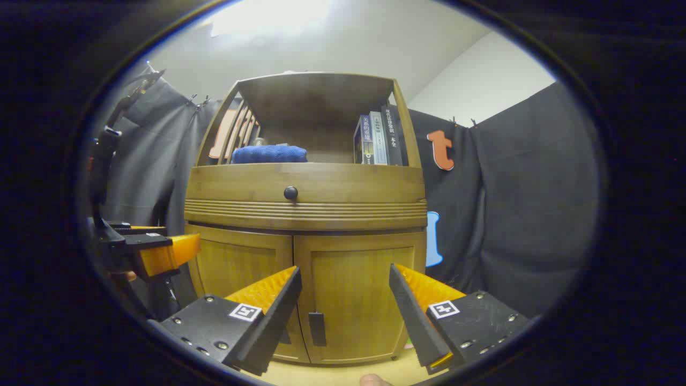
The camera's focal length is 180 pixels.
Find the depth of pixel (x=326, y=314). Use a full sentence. The distance from the camera to pixel (x=326, y=314) comes out to 27.0 centimeters.
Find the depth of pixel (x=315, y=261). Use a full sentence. The distance from the camera to pixel (x=315, y=261) comes out to 29.1 centimeters.
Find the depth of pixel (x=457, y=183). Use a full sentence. The distance from the camera to pixel (x=457, y=183) comes out to 81.6 centimeters.
